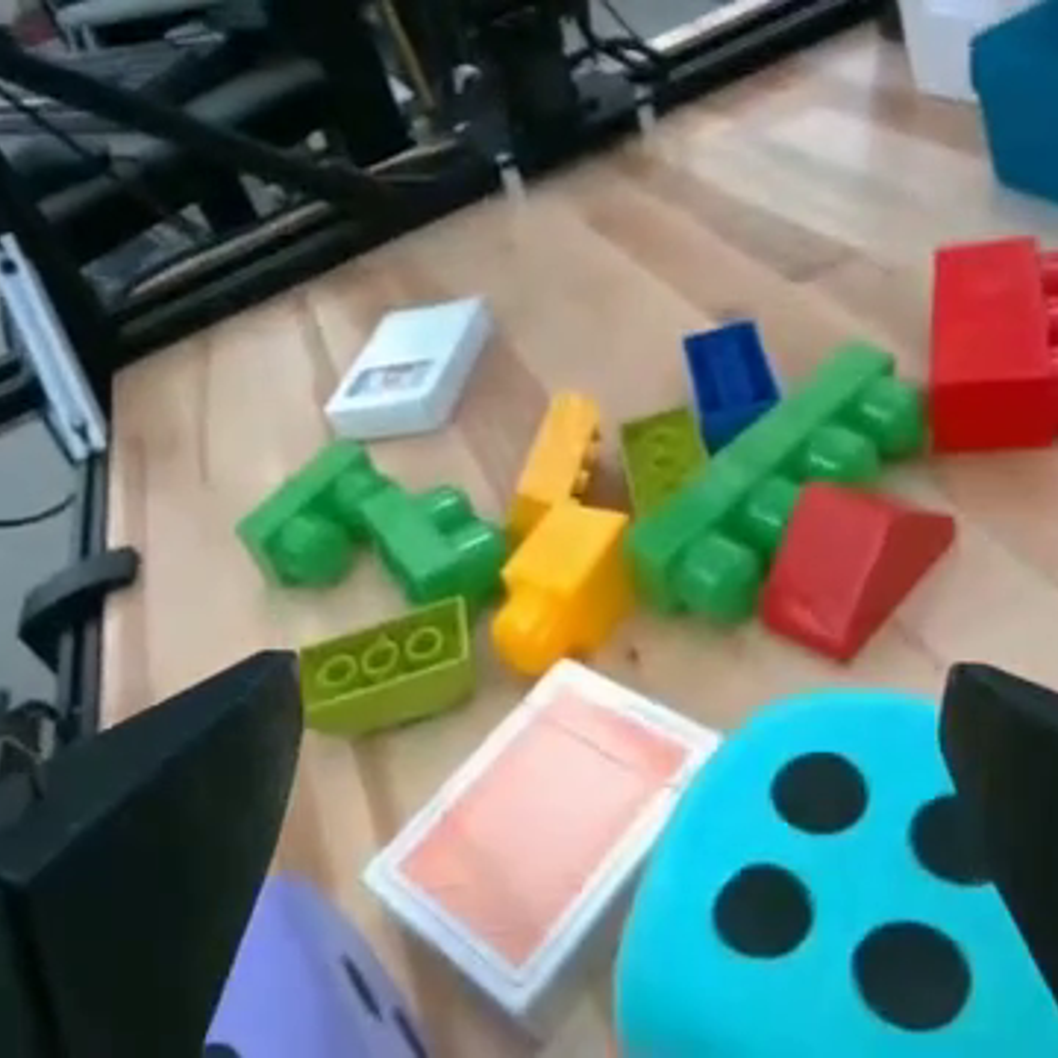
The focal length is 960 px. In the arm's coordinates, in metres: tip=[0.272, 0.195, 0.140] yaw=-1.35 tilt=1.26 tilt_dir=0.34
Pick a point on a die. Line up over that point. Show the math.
Die: at (818, 944)
Where the gripper would land: (758, 985)
Gap right in the image ≈ 0.010 m
Gap up in the image ≈ 0.005 m
Image right, in the arm's axes = (cos(yaw), sin(yaw)) = (cos(-1.35), sin(-1.35)) = (0.219, -0.976)
Image up, in the arm's axes = (-sin(yaw), cos(yaw)) = (0.976, 0.219)
Move = gap right · image right + gap up · image up = 0.010 · (0.219, -0.976) + 0.005 · (0.976, 0.219) = (0.007, -0.009) m
Goal = tip + move = (0.272, 0.195) + (0.007, -0.009) = (0.279, 0.186) m
Distance to move = √(0.007² + (-0.009)²) = 0.011 m
Lined up before the move (within 0.02 m)? 0.011 < 0.02, so yes
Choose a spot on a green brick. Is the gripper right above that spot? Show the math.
Green brick: at (389, 674)
Where the gripper would land: (758, 985)
Gap right in the image ≈ -0.112 m
Gap up in the image ≈ 0.147 m
Image right, in the arm's axes = (cos(yaw), sin(yaw)) = (cos(-1.35), sin(-1.35)) = (0.219, -0.976)
Image up, in the arm's axes = (-sin(yaw), cos(yaw)) = (0.976, 0.219)
Move = gap right · image right + gap up · image up = -0.112 · (0.219, -0.976) + 0.147 · (0.976, 0.219) = (0.119, 0.142) m
Goal = tip + move = (0.272, 0.195) + (0.119, 0.142) = (0.391, 0.337) m
Distance to move = √(0.119² + 0.142²) = 0.185 m
Lined up (within 0.02 m)? 0.185 ≥ 0.02, so no
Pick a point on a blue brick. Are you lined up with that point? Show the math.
Blue brick: at (733, 383)
Where the gripper would land: (758, 985)
Gap right in the image ≈ 0.023 m, after correcting for the viewing angle (in raw pixels, the point is left of the landing spot)
Gap up in the image ≈ 0.261 m
Image right, in the arm's axes = (cos(yaw), sin(yaw)) = (cos(-1.35), sin(-1.35)) = (0.219, -0.976)
Image up, in the arm's axes = (-sin(yaw), cos(yaw)) = (0.976, 0.219)
Move = gap right · image right + gap up · image up = 0.023 · (0.219, -0.976) + 0.261 · (0.976, 0.219) = (0.260, 0.035) m
Goal = tip + move = (0.272, 0.195) + (0.260, 0.035) = (0.532, 0.230) m
Distance to move = √(0.260² + 0.035²) = 0.262 m
Lined up (within 0.02 m)? 0.262 ≥ 0.02, so no
